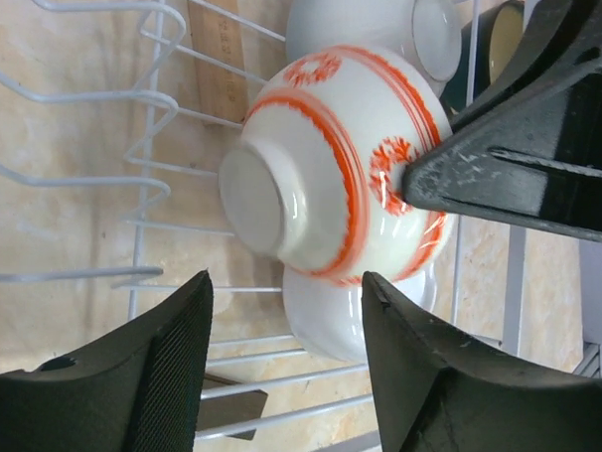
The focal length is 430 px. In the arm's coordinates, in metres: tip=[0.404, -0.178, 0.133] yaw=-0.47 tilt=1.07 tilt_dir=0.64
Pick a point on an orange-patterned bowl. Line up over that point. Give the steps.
Orange-patterned bowl: pixel (347, 117)
Spot straight below the gripper: (161, 268)
Offset right in the picture ≈ 0.016 m
Offset up in the picture ≈ 0.059 m
Picture right, in the arm's axes = (cos(yaw), sin(yaw)) = (cos(-0.47), sin(-0.47)) = (0.892, -0.453)
Picture up, in the arm's axes = (-sin(yaw), cos(yaw)) = (0.453, 0.892)
Move = offset right × picture right + offset up × picture up = 0.016 × (0.892, -0.453) + 0.059 × (0.453, 0.892) = (0.041, 0.045) m
Goal = tip + move = (0.404, -0.178) + (0.041, 0.045) = (0.445, -0.133) m
Length of the move = √(0.041² + 0.045²) = 0.061 m
Lined up before the move (within 0.02 m)? 0.061 ≥ 0.02, so no
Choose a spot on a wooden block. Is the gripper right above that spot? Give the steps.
Wooden block: pixel (215, 31)
Spot straight below the gripper: (161, 268)
Offset right in the picture ≈ 0.023 m
Offset up in the picture ≈ 0.134 m
Picture right, in the arm's axes = (cos(yaw), sin(yaw)) = (cos(-0.47), sin(-0.47)) = (0.892, -0.453)
Picture up, in the arm's axes = (-sin(yaw), cos(yaw)) = (0.453, 0.892)
Move = offset right × picture right + offset up × picture up = 0.023 × (0.892, -0.453) + 0.134 × (0.453, 0.892) = (0.081, 0.109) m
Goal = tip + move = (0.404, -0.178) + (0.081, 0.109) = (0.485, -0.069) m
Length of the move = √(0.081² + 0.109²) = 0.136 m
Lined up (within 0.02 m)? 0.136 ≥ 0.02, so no
